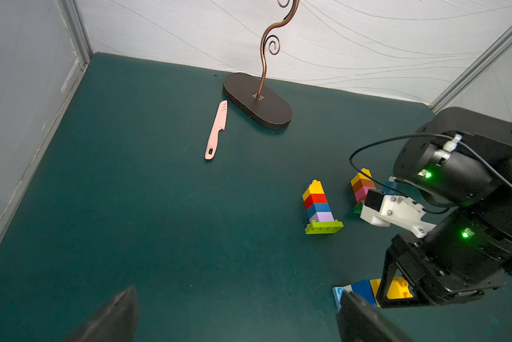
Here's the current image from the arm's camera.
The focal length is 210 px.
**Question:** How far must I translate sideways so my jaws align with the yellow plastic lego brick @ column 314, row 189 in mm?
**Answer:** 154 mm to the right

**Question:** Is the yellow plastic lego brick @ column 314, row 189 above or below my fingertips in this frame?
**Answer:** above

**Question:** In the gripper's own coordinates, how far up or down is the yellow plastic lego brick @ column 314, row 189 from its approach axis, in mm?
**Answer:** 113 mm down

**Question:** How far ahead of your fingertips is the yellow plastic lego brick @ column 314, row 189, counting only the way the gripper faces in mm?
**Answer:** 316 mm

